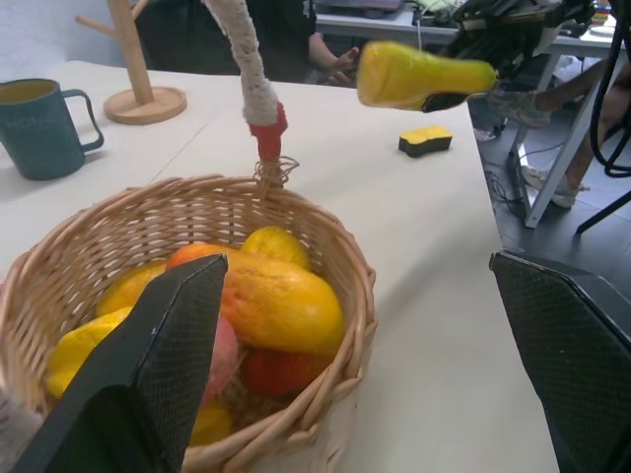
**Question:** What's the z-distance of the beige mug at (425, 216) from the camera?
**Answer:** I can't answer that: there isn't a beige mug in the photo.

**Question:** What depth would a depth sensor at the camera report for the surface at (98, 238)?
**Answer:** 10.8 inches.

